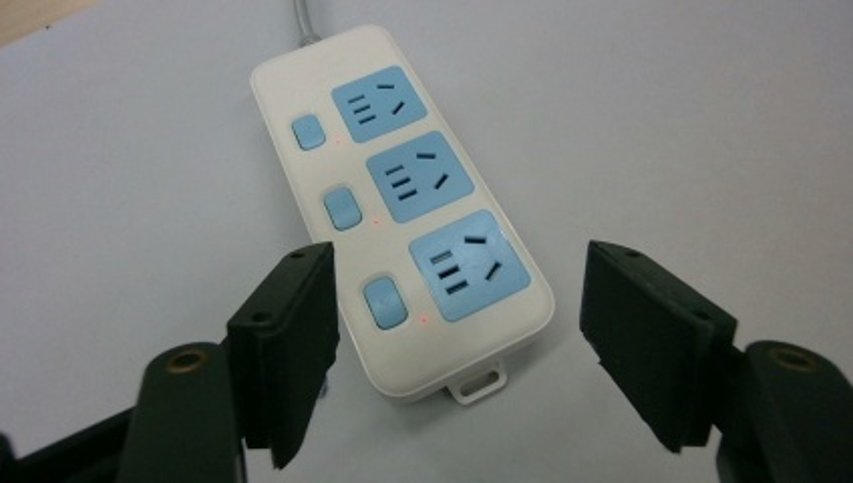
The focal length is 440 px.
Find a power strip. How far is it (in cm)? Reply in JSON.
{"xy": [445, 298], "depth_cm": 15.3}
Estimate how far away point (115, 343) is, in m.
0.18
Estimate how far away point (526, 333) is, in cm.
14.8
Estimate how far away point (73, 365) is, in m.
0.18
